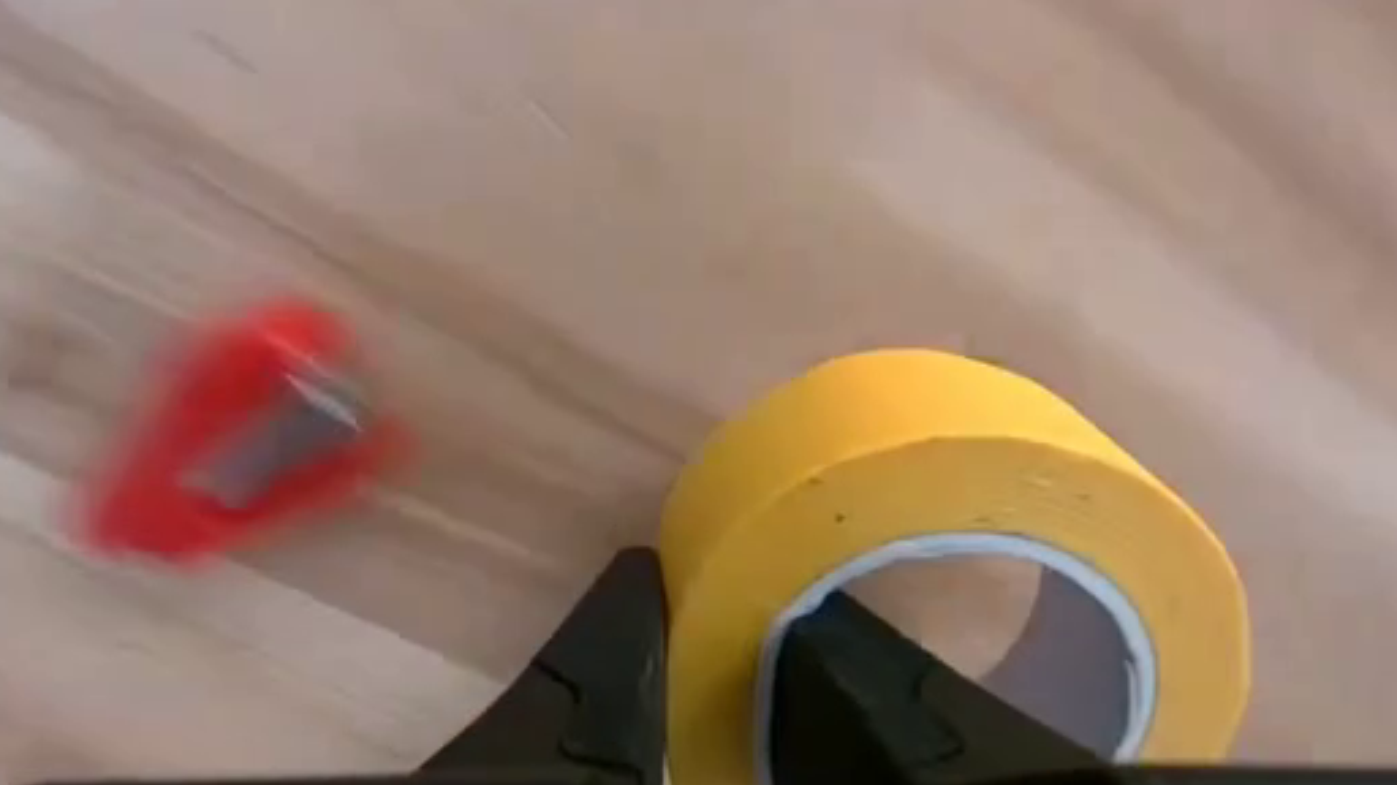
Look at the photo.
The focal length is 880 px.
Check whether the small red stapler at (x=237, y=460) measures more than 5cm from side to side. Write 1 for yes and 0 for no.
0
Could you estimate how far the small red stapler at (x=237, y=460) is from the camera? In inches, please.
Depth: 4.9in.
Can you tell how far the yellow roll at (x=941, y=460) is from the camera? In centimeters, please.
The depth is 8.0cm.
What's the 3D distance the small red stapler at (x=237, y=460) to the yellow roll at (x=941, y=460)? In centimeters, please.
Just about 9.6cm.
